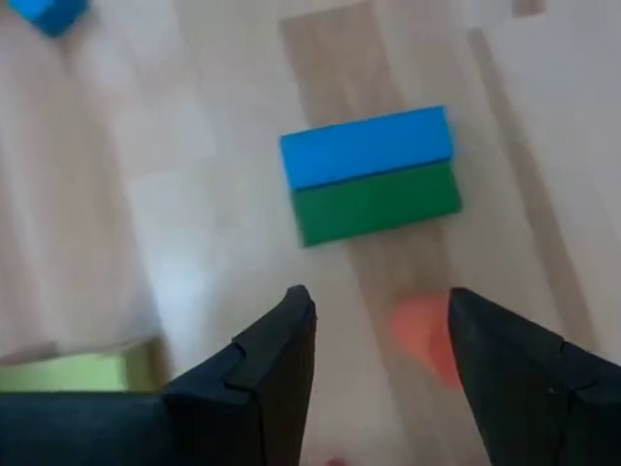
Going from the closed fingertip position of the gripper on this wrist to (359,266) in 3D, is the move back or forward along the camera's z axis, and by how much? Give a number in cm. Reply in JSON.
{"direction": "forward", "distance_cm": 8.5}

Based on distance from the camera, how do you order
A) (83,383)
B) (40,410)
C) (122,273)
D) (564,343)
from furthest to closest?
(122,273) > (83,383) > (564,343) > (40,410)

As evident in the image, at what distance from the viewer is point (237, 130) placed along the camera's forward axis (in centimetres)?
19.6

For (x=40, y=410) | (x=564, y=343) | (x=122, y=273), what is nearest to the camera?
(x=40, y=410)

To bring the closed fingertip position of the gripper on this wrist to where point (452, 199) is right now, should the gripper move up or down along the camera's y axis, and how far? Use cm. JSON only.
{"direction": "up", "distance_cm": 3.5}

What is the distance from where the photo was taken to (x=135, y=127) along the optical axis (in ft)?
0.64

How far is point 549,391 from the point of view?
0.196 ft

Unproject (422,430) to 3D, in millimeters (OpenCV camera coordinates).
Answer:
(52, 91, 187)

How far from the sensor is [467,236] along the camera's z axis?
7.70 inches

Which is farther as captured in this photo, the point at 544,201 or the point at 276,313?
the point at 544,201

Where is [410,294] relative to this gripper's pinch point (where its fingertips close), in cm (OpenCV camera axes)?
(2.8, 0.9, 8.4)

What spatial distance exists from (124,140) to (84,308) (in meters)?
0.08

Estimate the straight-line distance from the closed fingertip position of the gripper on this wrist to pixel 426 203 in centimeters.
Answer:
8.7

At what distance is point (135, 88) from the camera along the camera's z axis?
0.20 metres

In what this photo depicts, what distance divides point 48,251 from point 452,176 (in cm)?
17.9

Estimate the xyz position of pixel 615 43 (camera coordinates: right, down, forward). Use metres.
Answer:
(0.160, -0.100, 0.207)

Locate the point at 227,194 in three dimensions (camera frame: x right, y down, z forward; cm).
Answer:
(-3.7, -1.7, 19.3)

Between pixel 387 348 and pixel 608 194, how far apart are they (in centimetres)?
13.7

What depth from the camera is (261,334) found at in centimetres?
7.8

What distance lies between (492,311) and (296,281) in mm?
114

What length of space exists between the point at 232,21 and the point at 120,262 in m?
0.12

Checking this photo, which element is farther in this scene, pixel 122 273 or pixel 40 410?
pixel 122 273

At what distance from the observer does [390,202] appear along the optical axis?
0.18 m

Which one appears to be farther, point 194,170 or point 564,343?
point 194,170

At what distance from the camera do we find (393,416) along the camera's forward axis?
0.19 metres

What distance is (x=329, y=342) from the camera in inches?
7.45

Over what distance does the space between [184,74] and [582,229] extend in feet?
0.68
